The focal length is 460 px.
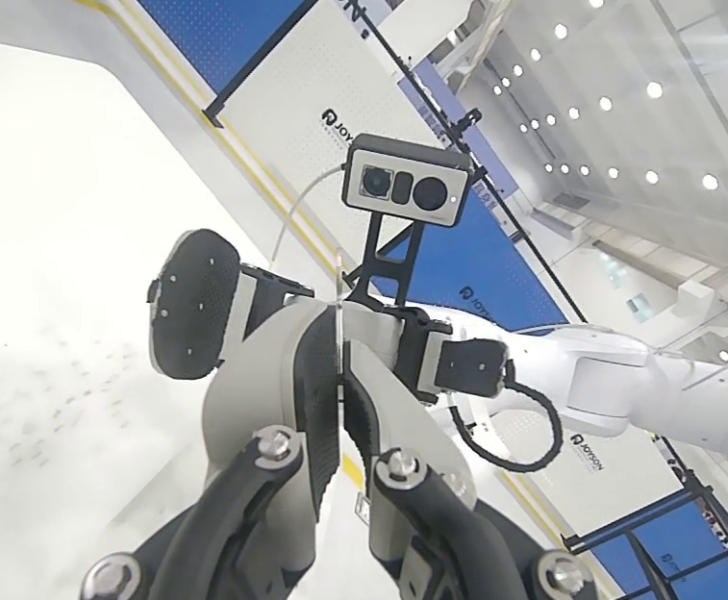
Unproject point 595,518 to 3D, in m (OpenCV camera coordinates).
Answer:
(2.094, 1.959, 3.943)

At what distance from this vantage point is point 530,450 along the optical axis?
3.930 metres

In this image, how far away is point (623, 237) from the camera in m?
7.554

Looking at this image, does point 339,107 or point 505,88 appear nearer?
point 339,107

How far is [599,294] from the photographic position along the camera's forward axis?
7.107 m

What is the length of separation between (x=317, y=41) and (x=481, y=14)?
6613 mm

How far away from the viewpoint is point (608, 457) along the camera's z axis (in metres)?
3.772

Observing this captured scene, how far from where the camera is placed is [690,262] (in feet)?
23.372

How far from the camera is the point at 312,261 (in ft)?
10.595

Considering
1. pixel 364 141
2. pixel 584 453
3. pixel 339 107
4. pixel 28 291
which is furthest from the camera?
pixel 584 453

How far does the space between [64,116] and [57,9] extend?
2.411m

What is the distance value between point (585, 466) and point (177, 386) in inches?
166.62

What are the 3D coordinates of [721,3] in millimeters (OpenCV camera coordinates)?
(4415, -3674, 5798)

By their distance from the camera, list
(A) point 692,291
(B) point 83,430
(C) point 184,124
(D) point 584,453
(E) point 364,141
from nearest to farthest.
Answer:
1. (E) point 364,141
2. (B) point 83,430
3. (C) point 184,124
4. (D) point 584,453
5. (A) point 692,291

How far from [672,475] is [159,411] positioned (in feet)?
15.083

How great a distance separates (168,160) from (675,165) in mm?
8677

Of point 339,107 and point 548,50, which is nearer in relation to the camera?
point 339,107

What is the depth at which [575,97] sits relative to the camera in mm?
7988

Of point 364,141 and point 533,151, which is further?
point 533,151

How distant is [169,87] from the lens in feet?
9.390

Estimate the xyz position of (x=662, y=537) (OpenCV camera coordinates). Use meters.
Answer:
(2.594, 2.041, 3.746)

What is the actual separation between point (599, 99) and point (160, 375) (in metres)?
9.037

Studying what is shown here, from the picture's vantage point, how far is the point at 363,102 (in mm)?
3049
